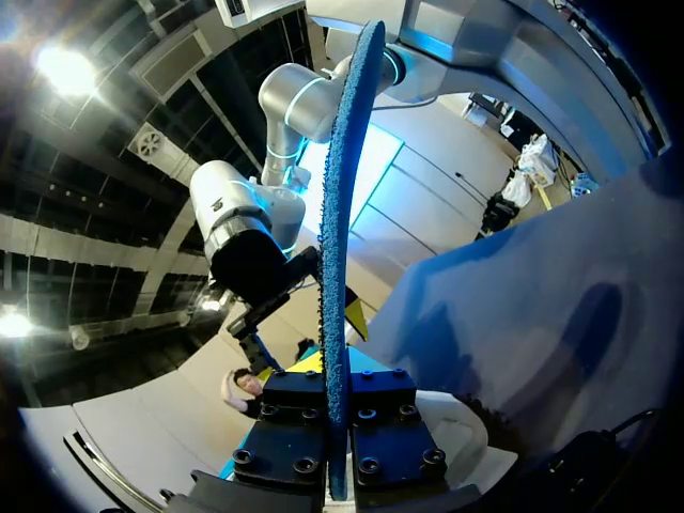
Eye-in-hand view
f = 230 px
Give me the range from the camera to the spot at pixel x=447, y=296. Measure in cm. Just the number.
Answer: 45
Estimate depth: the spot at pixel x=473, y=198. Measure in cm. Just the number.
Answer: 207
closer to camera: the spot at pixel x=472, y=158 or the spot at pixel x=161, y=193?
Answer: spot at pixel x=472, y=158
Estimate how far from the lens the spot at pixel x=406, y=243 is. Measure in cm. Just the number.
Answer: 217
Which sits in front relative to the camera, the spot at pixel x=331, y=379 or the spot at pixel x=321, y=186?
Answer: spot at pixel x=331, y=379
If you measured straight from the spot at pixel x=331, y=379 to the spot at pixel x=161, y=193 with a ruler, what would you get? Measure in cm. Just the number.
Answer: 521
